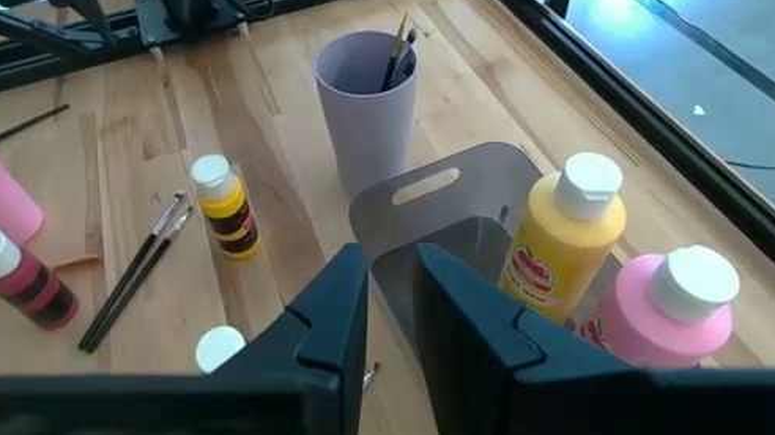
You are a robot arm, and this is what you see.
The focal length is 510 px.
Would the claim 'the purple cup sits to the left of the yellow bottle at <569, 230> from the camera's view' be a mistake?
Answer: no
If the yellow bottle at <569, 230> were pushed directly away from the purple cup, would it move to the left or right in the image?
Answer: right
